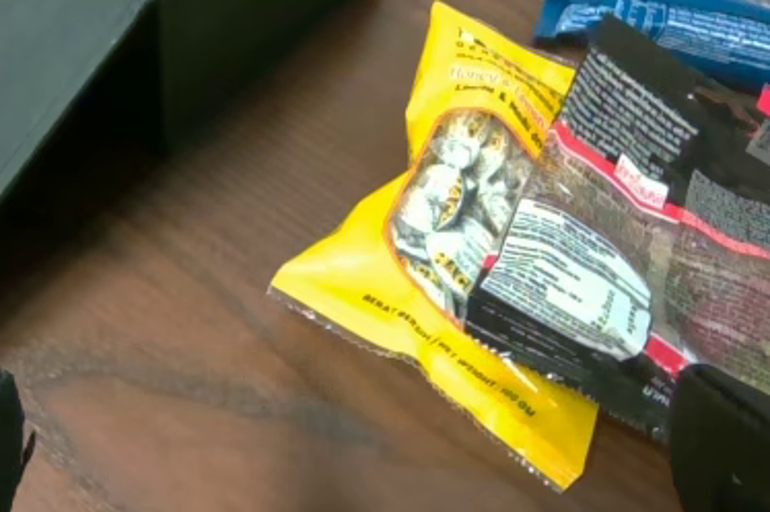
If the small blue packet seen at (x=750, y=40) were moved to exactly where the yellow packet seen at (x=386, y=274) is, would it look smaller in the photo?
no
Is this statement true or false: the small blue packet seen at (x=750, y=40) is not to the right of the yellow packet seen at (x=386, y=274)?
false
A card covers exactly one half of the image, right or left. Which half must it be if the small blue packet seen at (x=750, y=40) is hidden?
right
